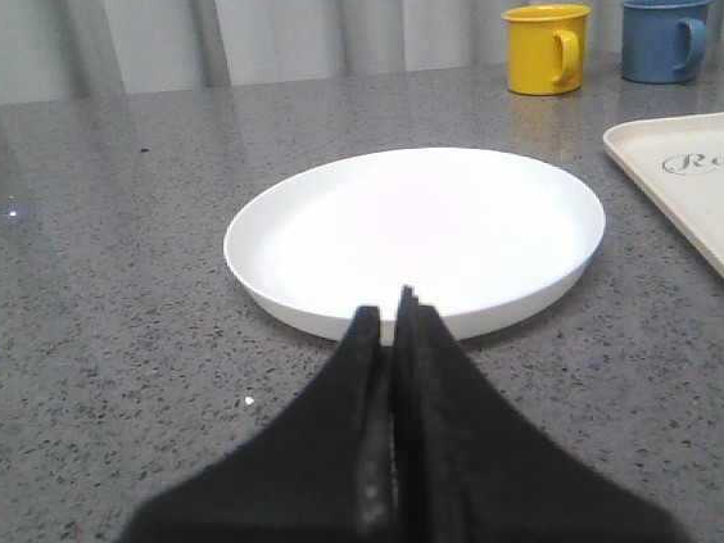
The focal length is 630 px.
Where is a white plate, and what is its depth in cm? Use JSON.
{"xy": [417, 234], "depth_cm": 33.6}
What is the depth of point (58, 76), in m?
0.706
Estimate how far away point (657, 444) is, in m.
0.192
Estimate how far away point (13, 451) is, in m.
0.215
